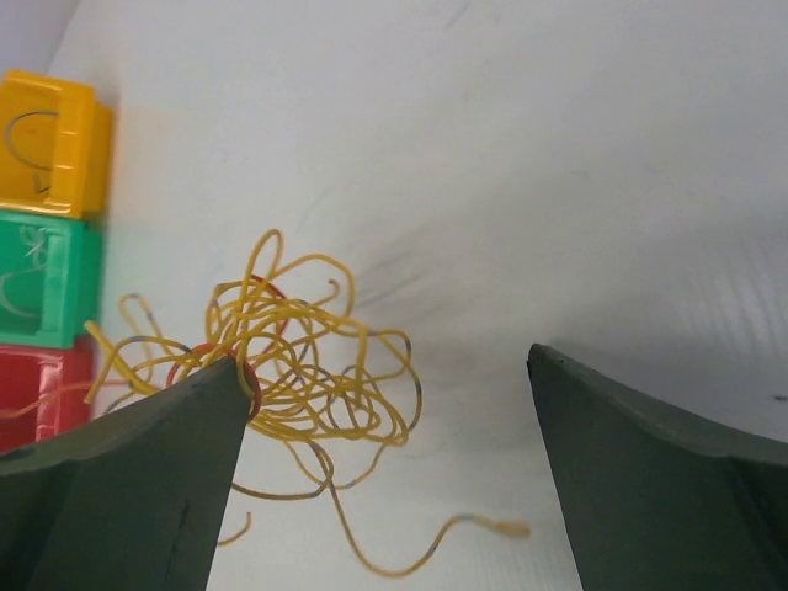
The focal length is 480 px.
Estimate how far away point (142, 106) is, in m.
0.415
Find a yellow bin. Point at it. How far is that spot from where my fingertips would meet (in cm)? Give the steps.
Where the fingertips would meet: pixel (391, 359), depth ~ 14.9 cm
Yellow bin: pixel (47, 120), depth ~ 52.9 cm
Ahead = object depth - fingertip depth = 52.9 - 14.9 = 38.0 cm
Right of the fingertips ~ -38.6 cm
Down from the fingertips ~ -22.0 cm
Straight-line distance = sqrt(ahead**2 + right**2 + down**2) = sqrt(38.0**2 + (-38.6)**2 + (-22.0)**2) = 58.5 cm
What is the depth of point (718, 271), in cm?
13.2
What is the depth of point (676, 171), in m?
0.139
